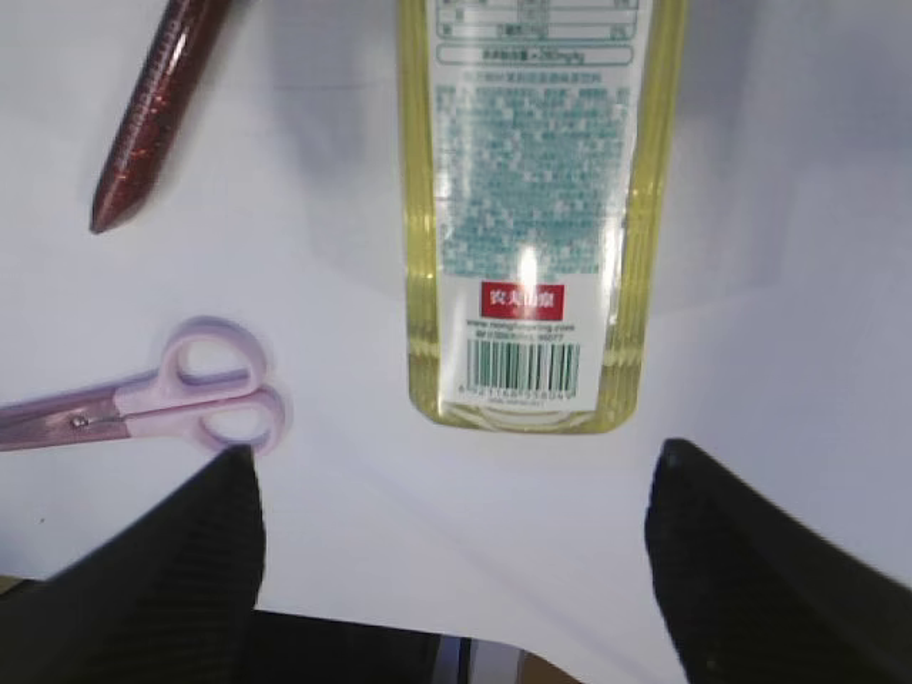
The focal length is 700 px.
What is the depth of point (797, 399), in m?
0.225
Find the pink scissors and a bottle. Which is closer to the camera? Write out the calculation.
Pink scissors: pixel (156, 399), depth ≈ 24.7 cm
Bottle: pixel (523, 213), depth ≈ 14.4 cm
Compare the depths: 14.4 < 24.7
Closer to the camera: bottle
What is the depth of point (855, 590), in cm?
7.4
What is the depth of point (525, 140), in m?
0.138
